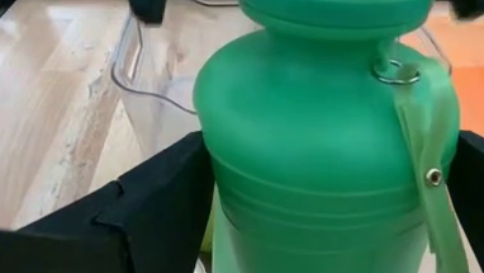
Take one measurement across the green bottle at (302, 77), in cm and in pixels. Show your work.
True size: about 5.7 cm
Edge pixels: (197, 82), (444, 71)
Apparent size = sqrt((444 - 197)^2 + (82 - 71)^2) = 247 px
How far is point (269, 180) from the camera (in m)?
0.086
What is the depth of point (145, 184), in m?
0.072
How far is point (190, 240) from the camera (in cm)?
8.6
